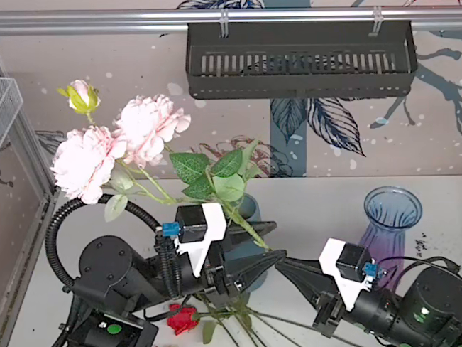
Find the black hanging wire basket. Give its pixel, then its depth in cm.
(254, 64), 109.6 cm
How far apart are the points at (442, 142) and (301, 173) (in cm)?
34.4
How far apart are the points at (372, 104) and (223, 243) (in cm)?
65.1
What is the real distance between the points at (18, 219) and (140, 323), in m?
0.754
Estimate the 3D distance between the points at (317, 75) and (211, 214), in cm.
64.8
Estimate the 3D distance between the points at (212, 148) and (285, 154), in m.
0.176
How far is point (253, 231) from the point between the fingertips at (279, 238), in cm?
3.5
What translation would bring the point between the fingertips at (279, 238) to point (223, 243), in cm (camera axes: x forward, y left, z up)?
2.0, 6.9, -0.7
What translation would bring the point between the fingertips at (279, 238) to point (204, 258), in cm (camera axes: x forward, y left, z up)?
-6.3, 8.4, -2.0
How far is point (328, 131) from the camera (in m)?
1.205
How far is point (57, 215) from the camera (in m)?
0.476
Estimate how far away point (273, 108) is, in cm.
115.4
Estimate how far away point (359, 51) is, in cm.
98.1
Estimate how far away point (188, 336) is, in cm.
96.1
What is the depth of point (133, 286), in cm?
53.2
